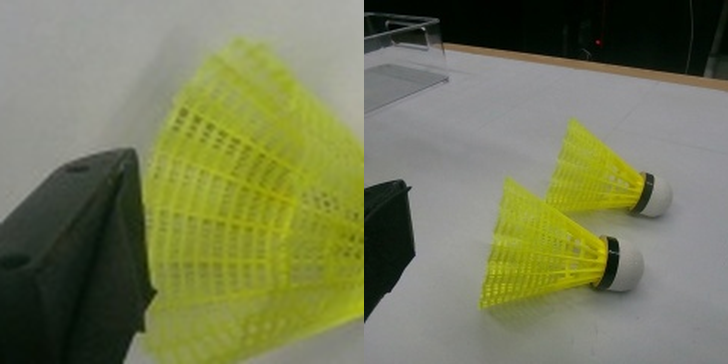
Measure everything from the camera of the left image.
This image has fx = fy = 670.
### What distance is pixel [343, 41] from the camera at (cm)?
Close to 15.9 centimetres.

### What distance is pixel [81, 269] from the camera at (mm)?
Its depth is about 88 millimetres.

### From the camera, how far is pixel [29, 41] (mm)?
152 millimetres, roughly.

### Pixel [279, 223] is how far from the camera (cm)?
Somewhere near 15.3 centimetres.

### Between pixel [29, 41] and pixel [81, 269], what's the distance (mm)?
78 millimetres

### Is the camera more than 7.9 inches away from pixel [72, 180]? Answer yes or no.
no

